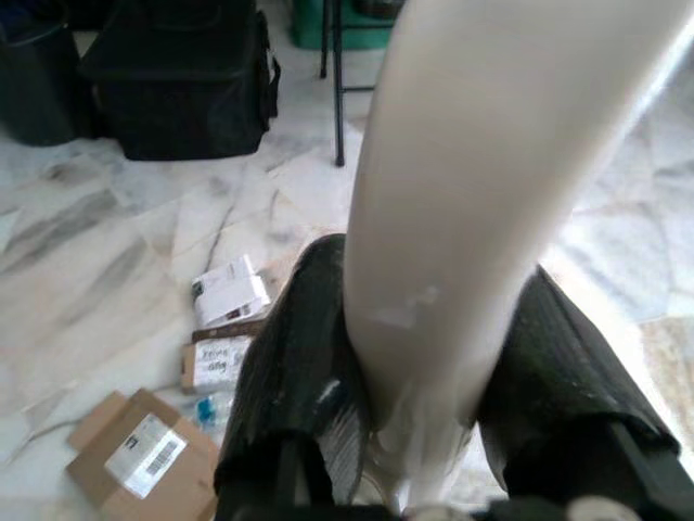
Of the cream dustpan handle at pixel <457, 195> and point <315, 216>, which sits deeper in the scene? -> Point <315, 216>
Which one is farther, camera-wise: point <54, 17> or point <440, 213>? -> Point <54, 17>
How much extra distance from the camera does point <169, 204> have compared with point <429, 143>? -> About 92.2 cm
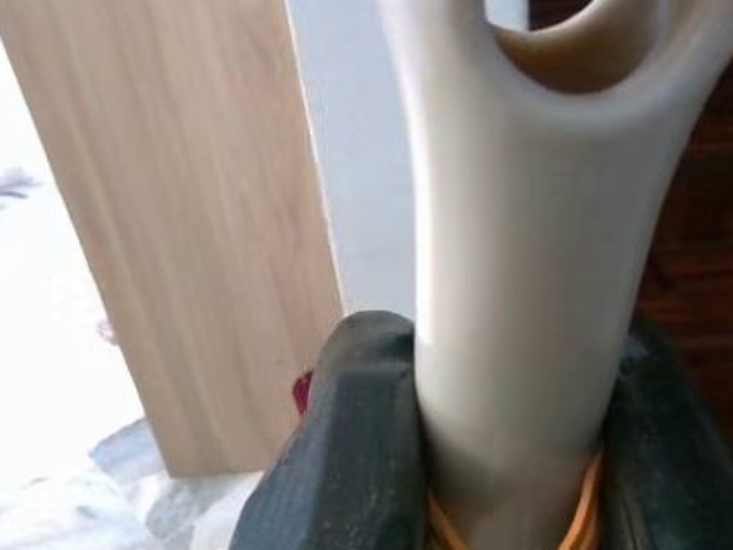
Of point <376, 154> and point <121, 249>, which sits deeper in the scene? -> Point <121, 249>
